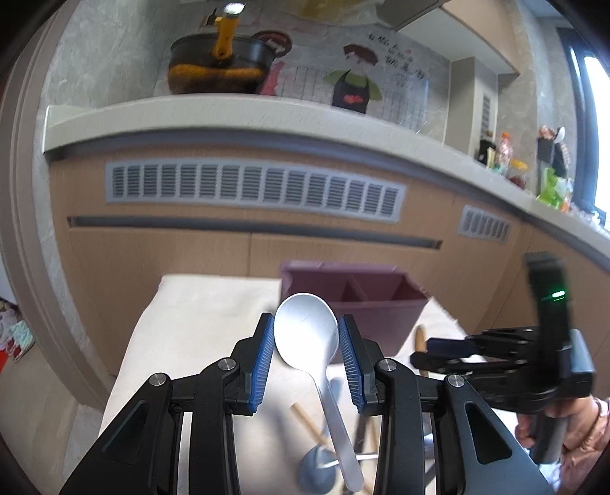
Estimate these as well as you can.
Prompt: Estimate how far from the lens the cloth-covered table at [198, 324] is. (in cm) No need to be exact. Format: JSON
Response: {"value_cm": 30}

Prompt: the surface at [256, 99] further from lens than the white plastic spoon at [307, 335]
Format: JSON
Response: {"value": true}

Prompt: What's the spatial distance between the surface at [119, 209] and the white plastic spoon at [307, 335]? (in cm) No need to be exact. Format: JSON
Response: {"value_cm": 42}

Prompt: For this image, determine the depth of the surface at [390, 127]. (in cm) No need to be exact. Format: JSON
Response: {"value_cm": 33}

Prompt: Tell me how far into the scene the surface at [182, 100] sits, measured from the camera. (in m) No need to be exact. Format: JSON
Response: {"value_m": 0.26}

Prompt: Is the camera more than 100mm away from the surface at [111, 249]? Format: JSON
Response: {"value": true}

